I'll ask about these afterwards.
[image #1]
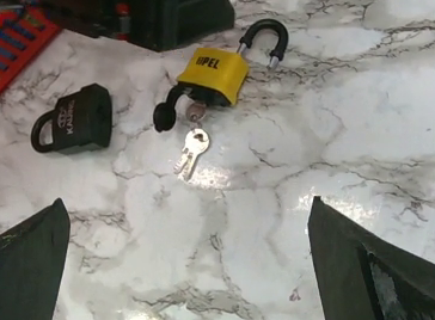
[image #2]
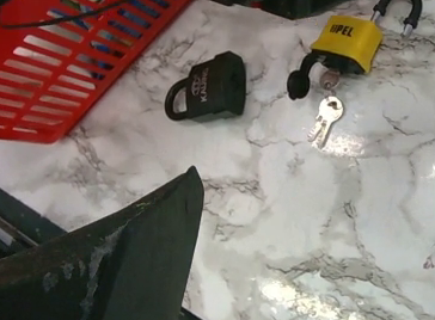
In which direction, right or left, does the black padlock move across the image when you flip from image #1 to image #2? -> right
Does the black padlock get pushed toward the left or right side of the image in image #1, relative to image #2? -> left
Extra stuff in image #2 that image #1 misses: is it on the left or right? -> left
